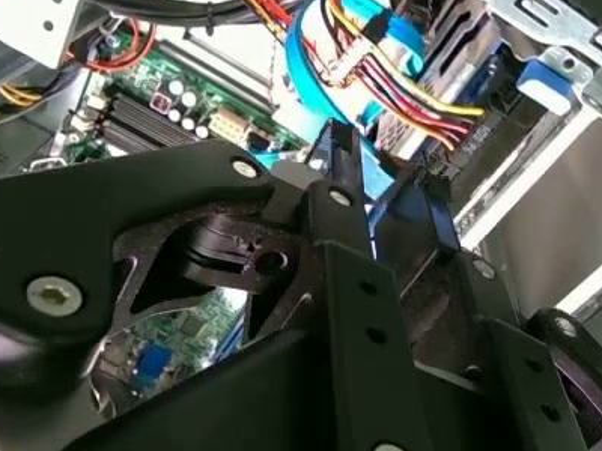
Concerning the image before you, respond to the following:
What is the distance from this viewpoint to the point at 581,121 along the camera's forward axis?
0.186 metres

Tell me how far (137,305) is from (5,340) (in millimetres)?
35

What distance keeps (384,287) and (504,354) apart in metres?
0.021

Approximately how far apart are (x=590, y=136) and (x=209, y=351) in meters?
0.319

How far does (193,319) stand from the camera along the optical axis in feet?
1.511

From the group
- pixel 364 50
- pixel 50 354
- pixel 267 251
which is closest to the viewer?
pixel 50 354

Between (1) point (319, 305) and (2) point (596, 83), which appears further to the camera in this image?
(2) point (596, 83)

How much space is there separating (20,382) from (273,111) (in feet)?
0.994

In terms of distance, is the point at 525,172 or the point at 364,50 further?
the point at 525,172

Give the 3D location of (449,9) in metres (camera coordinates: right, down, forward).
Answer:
(0.068, -0.099, 0.266)

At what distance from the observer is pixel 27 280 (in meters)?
0.070

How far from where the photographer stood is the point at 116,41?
0.340 metres

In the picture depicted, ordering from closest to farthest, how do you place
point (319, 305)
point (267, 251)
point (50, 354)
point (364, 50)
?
1. point (50, 354)
2. point (319, 305)
3. point (267, 251)
4. point (364, 50)

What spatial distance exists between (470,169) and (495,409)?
0.130 metres

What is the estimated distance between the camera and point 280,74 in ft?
1.118

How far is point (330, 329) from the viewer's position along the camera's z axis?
8.2cm

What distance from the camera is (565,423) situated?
82 mm

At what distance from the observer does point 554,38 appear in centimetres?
16.0

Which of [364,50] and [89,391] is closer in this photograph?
[89,391]

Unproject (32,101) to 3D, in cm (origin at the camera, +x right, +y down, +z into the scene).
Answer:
(-14.8, -6.9, 33.6)

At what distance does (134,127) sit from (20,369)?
0.315 meters

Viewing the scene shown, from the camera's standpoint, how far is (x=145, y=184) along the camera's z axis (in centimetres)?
9.5

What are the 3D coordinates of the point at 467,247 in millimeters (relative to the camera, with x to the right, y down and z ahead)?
(62, 8, 218)
